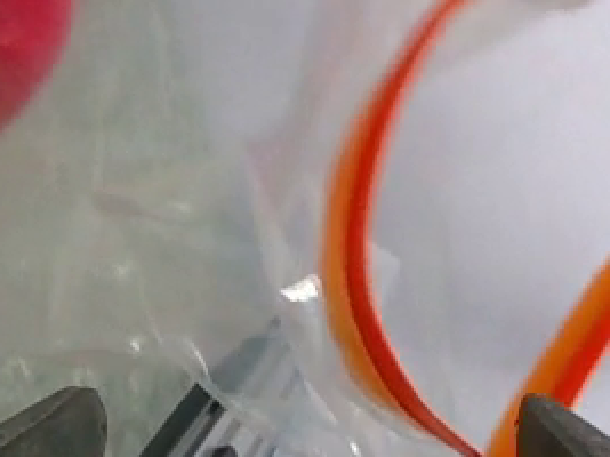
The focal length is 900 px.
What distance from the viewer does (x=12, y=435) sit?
0.421 ft

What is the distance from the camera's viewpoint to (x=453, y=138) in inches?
25.99

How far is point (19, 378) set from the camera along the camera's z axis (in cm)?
39.4

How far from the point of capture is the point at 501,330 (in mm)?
715

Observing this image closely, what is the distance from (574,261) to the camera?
0.682 metres

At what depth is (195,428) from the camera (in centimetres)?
56.1
